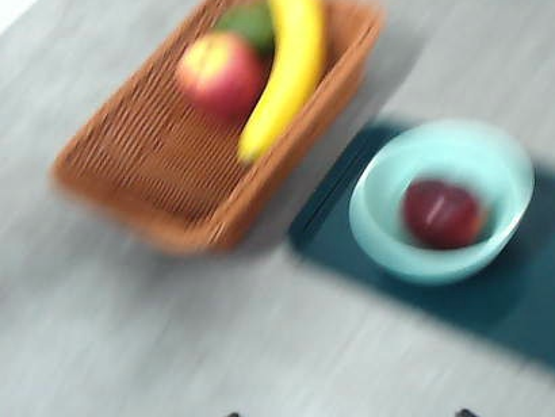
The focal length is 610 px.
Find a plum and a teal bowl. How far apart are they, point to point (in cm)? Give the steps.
Plum: at (441, 213), depth ≈ 42.0 cm
Teal bowl: at (473, 155), depth ≈ 45.6 cm
Difference in the image plane ≈ 5.6 cm
Depth difference = 45.6 - 42.0 = 3.6 cm
Straight-line distance = √(difference in the image plane² + depth difference²) = √(5.6² + 3.6²) = 6.7 cm
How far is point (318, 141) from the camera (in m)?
0.560
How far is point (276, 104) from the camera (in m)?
0.518
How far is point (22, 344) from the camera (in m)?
0.519
